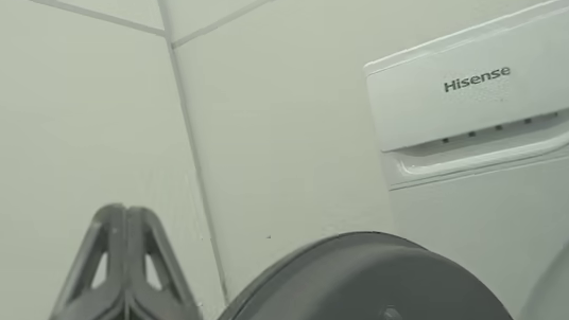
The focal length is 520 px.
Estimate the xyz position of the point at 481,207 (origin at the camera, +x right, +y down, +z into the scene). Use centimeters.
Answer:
(16.3, 4.0, 51.0)

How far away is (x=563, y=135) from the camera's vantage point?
0.484m

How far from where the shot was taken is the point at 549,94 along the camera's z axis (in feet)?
1.592

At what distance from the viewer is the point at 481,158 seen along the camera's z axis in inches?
20.07

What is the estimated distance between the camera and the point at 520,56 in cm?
49.2

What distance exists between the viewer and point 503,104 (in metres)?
0.499

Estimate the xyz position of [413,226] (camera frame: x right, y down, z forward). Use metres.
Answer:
(0.115, 0.062, 0.540)

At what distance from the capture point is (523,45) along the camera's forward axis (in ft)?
1.608

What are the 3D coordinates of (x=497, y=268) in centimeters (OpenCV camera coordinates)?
(17.3, 9.2, 50.7)

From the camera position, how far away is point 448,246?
52.4 cm

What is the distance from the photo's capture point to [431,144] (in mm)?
529

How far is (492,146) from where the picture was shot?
0.509m
